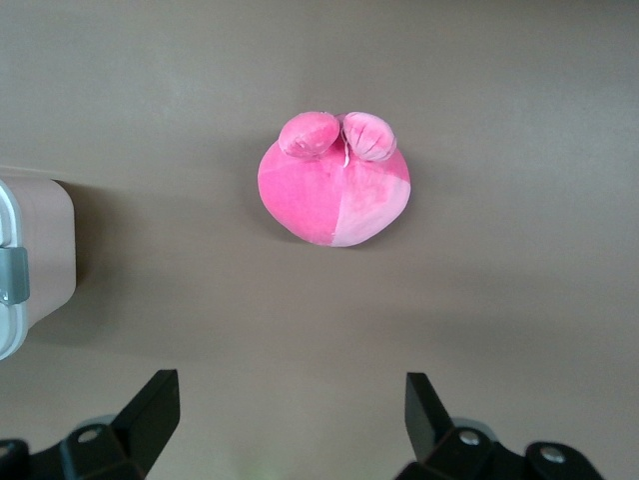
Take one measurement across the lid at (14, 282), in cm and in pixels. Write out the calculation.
Actual size ≈ 18.1 cm
Edge pixels: (14, 197), (14, 351)
Size in the image = 351 - 197 = 154 px
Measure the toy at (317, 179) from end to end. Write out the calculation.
Actual size ≈ 17.9 cm
Edge pixels: (258, 179), (408, 179)
Size in the image = 408 - 258 = 150 px
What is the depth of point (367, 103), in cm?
52.2
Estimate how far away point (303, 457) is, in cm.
63.7
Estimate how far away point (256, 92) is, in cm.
52.4
